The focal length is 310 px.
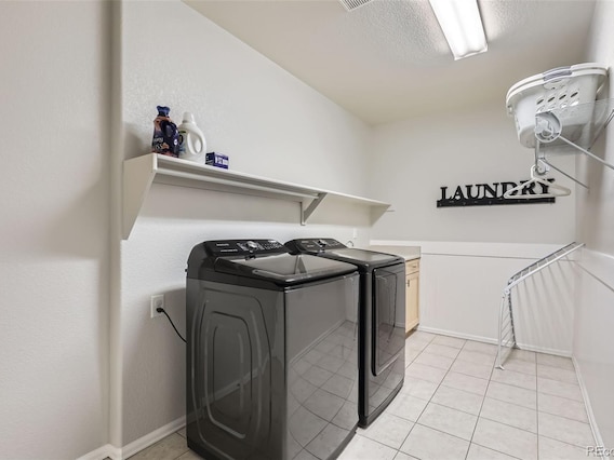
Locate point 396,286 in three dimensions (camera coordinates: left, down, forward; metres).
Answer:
(-0.63, 0.40, 2.17)

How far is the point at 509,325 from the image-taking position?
10.3ft

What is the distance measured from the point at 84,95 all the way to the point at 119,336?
1.22m

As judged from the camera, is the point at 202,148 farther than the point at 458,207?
No

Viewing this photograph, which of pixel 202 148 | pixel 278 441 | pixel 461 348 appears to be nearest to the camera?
pixel 278 441

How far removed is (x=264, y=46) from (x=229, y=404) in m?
2.39

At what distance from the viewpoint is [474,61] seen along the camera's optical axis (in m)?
2.46

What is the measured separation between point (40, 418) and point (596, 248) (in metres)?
3.03

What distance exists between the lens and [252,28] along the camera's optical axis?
214 centimetres

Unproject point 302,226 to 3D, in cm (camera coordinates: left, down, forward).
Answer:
(4, -3, 281)

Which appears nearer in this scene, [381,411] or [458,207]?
[381,411]

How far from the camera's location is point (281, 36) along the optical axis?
2.22 m

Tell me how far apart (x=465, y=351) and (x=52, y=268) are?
3.30 m

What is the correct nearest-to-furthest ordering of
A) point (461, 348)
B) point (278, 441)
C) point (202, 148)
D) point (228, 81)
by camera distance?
point (278, 441) < point (202, 148) < point (228, 81) < point (461, 348)

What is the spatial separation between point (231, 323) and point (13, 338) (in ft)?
2.96

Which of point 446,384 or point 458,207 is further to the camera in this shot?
point 458,207

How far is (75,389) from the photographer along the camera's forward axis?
1504 mm

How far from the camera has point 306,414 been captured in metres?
1.40

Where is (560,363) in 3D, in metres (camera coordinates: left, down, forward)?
(-2.26, 1.19, 2.72)

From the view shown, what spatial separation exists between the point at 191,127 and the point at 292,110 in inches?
51.2

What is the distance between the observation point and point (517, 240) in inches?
122

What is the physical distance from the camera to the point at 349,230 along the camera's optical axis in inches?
140

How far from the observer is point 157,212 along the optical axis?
174 centimetres
